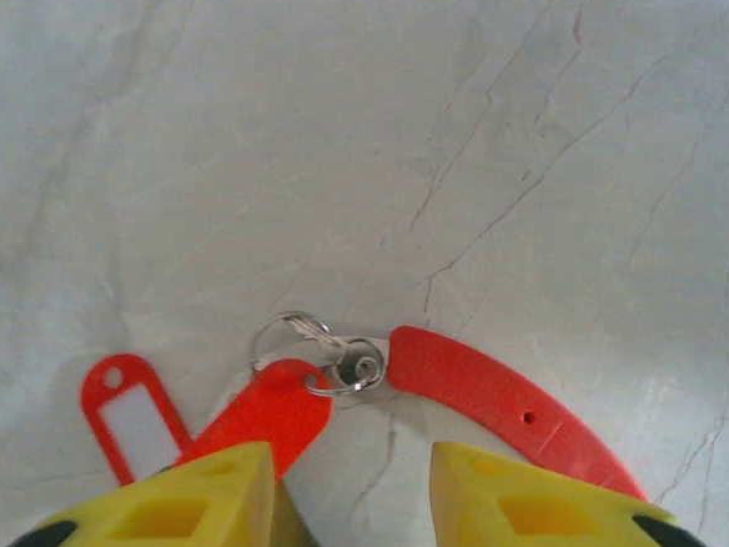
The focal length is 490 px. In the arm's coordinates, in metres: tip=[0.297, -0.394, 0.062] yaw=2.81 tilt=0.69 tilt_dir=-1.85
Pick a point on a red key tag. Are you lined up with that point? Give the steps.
Red key tag: pixel (136, 425)
Where the gripper would land if lowered vertically: (356, 449)
Offset right in the picture: about -0.061 m
Offset up in the picture: about 0.006 m
Picture right, in the arm's axes = (cos(yaw), sin(yaw)) = (cos(2.81), sin(2.81)) = (-0.946, 0.326)
Picture up, in the arm's axes = (-sin(yaw), cos(yaw)) = (-0.326, -0.946)
Move = offset right * picture right + offset up * picture up = -0.061 * (-0.946, 0.326) + 0.006 * (-0.326, -0.946) = (0.056, -0.026) m
Goal = tip + move = (0.297, -0.394) + (0.056, -0.026) = (0.353, -0.420) m
Length of the move = sqrt(0.056^2 + (-0.026)^2) = 0.062 m
Lined up (within 0.02 m)? 0.062 >= 0.02, so no
